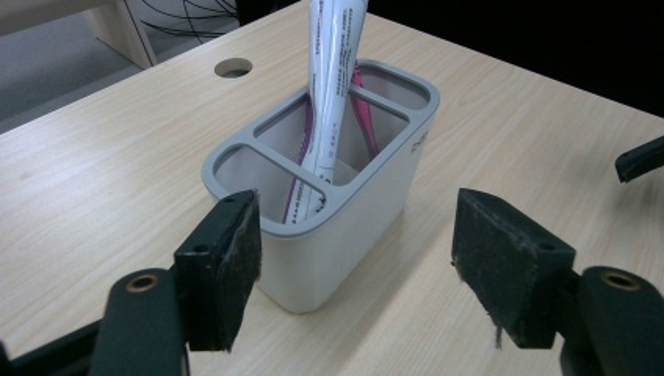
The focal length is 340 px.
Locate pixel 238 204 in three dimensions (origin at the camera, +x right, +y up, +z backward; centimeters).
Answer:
(-2.5, -0.4, -9.0)

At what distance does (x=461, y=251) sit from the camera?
0.315ft

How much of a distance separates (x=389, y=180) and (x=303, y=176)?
0.06 m

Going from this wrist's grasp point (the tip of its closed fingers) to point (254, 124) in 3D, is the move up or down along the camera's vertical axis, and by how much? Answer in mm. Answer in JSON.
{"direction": "up", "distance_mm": 45}

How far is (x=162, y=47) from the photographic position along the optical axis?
5.362ft

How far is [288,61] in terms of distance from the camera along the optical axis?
0.45m

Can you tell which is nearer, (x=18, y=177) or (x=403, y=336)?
(x=403, y=336)

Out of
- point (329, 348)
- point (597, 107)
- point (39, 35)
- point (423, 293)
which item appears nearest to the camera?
point (329, 348)

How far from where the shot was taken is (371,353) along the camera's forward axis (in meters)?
0.22

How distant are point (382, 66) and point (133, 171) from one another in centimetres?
25.0

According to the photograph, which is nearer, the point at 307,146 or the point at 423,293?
the point at 307,146

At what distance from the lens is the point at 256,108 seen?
1.266 ft

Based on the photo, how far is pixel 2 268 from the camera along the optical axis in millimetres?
257

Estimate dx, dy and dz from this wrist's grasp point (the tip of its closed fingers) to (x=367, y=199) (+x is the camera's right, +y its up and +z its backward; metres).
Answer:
(0.011, 0.001, -0.082)

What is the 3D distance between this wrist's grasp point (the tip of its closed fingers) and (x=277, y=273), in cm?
9.9

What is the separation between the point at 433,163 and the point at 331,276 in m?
0.17

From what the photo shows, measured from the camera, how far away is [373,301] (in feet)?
0.80

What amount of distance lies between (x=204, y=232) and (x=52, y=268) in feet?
0.87

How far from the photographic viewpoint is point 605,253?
273 mm

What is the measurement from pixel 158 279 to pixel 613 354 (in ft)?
0.25

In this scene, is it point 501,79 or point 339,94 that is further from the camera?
point 501,79

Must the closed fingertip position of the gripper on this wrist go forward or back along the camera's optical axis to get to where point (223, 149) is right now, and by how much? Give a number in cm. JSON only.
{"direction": "forward", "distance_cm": 7.0}

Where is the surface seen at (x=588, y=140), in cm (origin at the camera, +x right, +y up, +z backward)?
(27.2, 5.1, -35.9)

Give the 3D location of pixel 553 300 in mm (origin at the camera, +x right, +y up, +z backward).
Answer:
(45, -23, -69)

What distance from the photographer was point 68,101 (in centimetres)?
140.4

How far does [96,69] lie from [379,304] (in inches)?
72.32

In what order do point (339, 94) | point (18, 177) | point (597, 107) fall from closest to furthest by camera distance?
1. point (339, 94)
2. point (18, 177)
3. point (597, 107)
